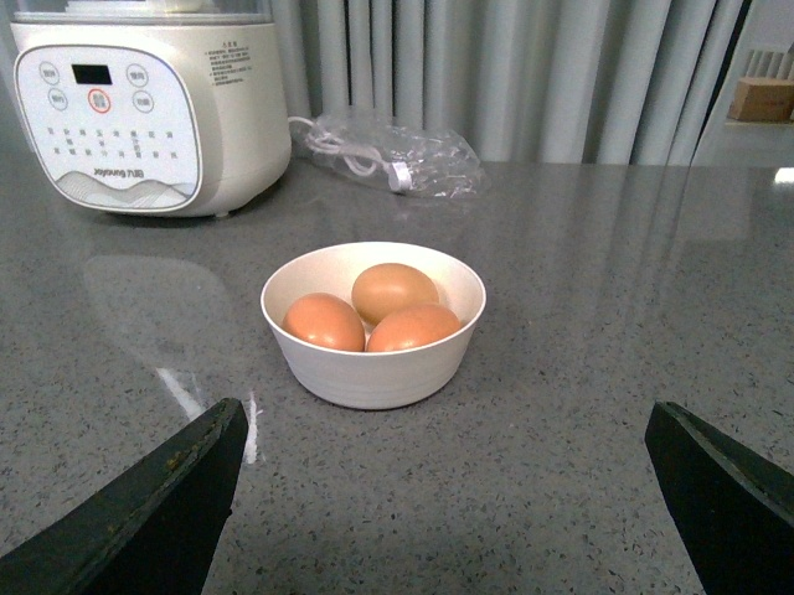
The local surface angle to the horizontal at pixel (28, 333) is 0°.
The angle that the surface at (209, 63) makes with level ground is 85°.
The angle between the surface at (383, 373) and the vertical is 15°.
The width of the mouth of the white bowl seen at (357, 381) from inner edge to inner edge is 11.2 cm.
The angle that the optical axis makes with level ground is 30°.
